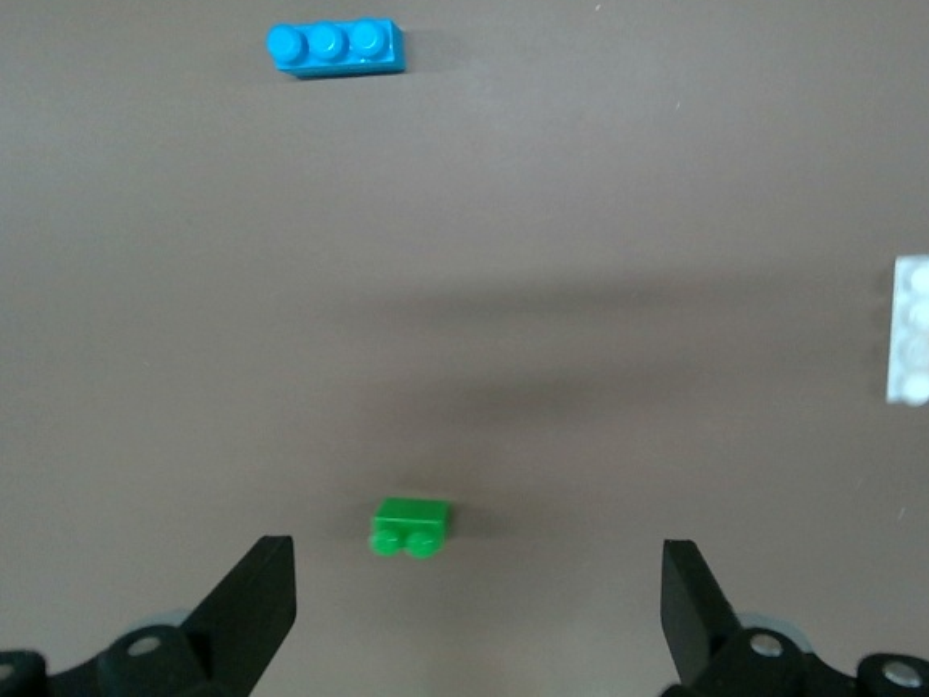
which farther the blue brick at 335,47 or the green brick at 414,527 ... the green brick
